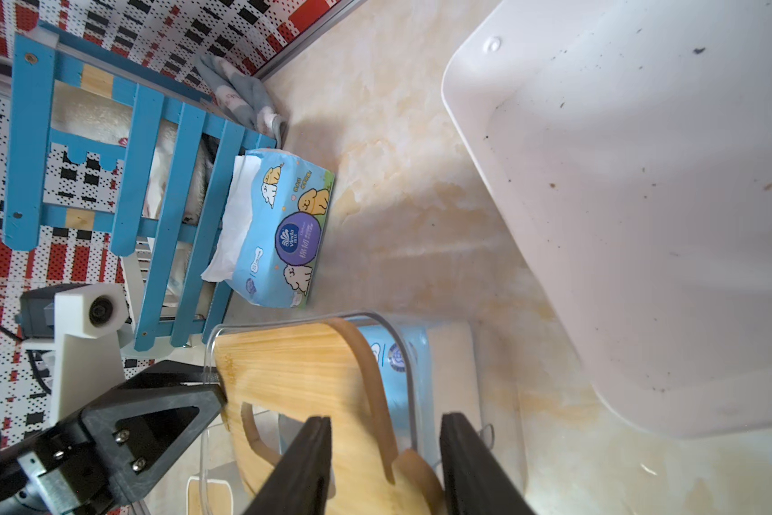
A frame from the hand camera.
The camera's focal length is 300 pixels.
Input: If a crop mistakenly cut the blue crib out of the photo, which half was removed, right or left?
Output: Left.
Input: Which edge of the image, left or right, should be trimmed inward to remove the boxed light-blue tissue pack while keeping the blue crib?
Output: Right.
